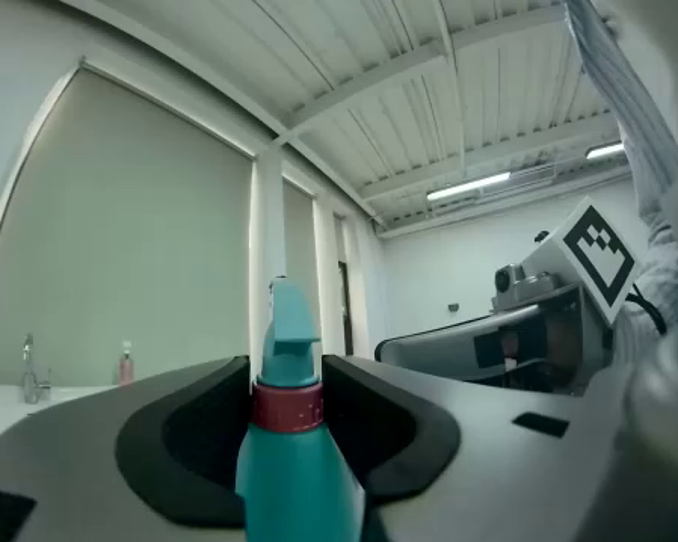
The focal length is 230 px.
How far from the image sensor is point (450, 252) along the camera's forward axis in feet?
13.075

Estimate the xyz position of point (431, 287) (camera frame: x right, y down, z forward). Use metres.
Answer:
(1.632, 0.308, 4.070)

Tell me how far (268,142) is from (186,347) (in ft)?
5.905

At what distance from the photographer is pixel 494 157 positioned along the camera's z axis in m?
2.508

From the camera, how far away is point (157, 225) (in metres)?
1.037

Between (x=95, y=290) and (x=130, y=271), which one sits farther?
(x=130, y=271)

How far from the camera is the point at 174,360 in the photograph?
1044mm

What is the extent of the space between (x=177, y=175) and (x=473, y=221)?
4391 millimetres

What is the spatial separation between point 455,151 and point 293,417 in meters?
3.368

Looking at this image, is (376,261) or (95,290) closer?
(95,290)

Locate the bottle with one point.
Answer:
(295, 474)

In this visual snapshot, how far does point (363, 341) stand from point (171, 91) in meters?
3.299

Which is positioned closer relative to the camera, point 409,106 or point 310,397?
point 310,397

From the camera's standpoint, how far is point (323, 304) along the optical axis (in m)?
2.536

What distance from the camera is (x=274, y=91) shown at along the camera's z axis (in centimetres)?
152.1

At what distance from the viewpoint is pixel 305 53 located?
1245 mm

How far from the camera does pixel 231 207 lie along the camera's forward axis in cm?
157.8

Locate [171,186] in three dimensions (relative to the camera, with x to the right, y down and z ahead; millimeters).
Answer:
(-1047, -527, 1124)
